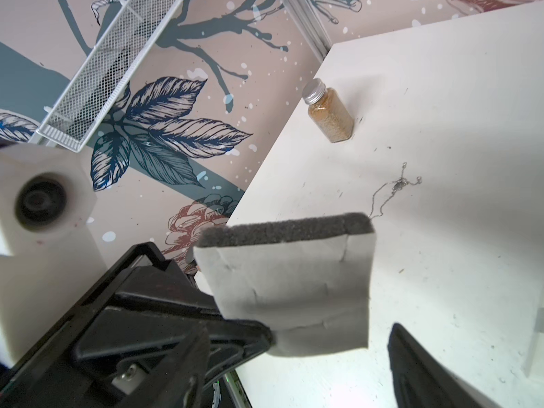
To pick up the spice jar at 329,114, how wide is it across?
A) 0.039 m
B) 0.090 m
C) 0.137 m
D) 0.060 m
D)
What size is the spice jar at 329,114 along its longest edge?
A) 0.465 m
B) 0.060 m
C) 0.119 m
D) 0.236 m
C)
